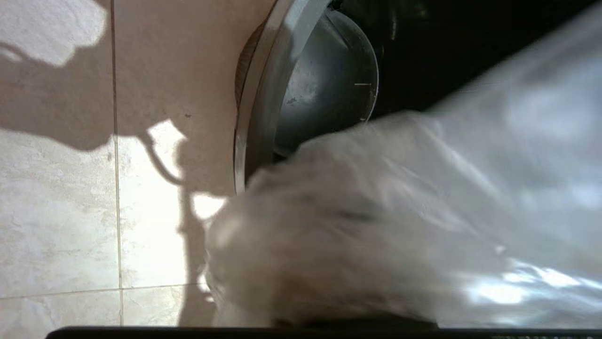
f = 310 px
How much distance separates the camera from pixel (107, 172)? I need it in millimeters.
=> 372 mm.
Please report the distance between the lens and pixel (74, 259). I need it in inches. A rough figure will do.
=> 16 in.
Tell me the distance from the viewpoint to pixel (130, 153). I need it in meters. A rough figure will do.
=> 0.37 m.
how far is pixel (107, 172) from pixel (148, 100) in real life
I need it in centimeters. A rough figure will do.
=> 10 cm.
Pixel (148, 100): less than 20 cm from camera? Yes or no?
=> No.
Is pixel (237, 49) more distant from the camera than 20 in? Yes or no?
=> No.
